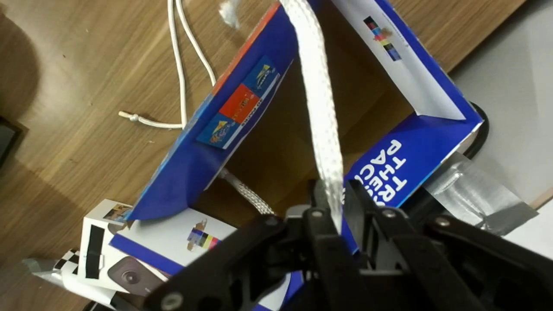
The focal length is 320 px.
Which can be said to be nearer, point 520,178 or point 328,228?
point 328,228

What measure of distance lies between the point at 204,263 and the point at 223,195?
1.242 feet

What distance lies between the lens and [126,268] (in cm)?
45.3

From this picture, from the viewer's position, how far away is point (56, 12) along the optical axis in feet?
1.32

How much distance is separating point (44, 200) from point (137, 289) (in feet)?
0.64

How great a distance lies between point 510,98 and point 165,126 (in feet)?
1.40

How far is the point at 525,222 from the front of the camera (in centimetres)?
24.7

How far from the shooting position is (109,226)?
0.43 metres

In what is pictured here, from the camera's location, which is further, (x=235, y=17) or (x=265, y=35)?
(x=235, y=17)

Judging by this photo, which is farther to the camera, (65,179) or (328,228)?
(65,179)

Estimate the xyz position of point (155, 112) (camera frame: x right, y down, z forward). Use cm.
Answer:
(-17.1, -6.3, 44.4)

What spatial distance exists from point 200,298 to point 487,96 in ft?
1.38

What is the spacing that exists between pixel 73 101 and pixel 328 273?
47.0cm

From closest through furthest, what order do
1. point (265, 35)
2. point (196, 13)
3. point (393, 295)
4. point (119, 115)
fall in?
point (393, 295)
point (265, 35)
point (196, 13)
point (119, 115)

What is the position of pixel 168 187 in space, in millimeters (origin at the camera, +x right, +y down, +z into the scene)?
(-85, 23, 247)

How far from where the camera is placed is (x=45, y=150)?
0.46 metres

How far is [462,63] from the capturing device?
0.45m

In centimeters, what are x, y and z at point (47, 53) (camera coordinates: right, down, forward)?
(-30.2, -13.7, 41.7)

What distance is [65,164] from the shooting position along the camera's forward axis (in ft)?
1.52

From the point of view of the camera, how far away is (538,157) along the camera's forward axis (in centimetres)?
27.5

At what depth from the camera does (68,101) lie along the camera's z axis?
43.6 centimetres

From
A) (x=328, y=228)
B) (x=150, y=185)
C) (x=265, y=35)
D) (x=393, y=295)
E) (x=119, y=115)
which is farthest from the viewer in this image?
(x=119, y=115)

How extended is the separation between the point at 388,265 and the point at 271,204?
0.38 metres
